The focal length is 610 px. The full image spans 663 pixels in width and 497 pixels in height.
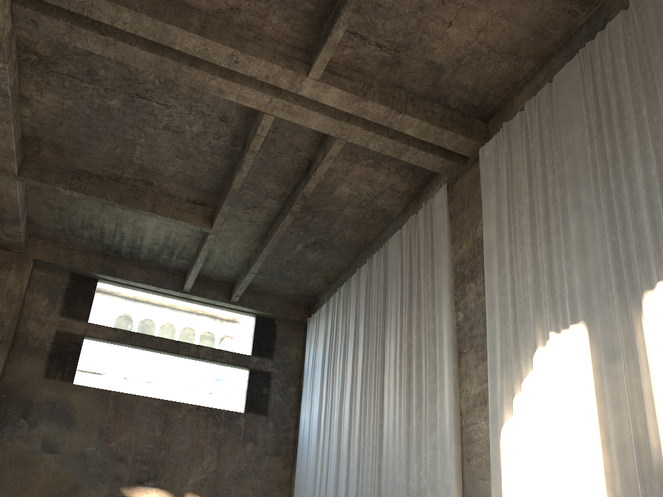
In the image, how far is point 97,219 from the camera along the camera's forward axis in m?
15.7

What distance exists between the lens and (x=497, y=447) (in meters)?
8.60

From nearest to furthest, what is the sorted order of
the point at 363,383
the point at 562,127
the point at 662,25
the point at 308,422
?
the point at 662,25, the point at 562,127, the point at 363,383, the point at 308,422

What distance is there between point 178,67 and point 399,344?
658 centimetres

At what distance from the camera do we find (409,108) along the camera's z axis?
11242 mm

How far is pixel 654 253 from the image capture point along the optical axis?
7037 millimetres

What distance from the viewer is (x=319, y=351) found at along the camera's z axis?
16.9 metres

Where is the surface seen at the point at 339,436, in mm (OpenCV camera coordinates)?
(198, 4448, 13963)

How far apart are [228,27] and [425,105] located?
365 cm

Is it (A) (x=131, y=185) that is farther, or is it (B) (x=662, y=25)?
(A) (x=131, y=185)

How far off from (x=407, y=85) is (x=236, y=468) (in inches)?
434

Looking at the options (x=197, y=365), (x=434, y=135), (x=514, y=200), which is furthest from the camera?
(x=197, y=365)

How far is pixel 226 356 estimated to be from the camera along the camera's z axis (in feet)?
57.9

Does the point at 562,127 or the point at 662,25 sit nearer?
the point at 662,25

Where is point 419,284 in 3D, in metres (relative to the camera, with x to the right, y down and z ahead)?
(1.79, 0.74, 12.34)

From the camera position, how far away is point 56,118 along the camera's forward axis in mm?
12585

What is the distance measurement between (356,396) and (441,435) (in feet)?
12.9

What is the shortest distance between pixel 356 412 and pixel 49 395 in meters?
8.06

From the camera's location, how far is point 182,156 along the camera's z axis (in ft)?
43.8

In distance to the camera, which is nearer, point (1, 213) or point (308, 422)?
point (1, 213)

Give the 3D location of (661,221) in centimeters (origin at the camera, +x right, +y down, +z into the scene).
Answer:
(384, -30, 714)

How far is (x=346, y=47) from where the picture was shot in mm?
10665

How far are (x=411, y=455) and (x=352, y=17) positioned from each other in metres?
7.39
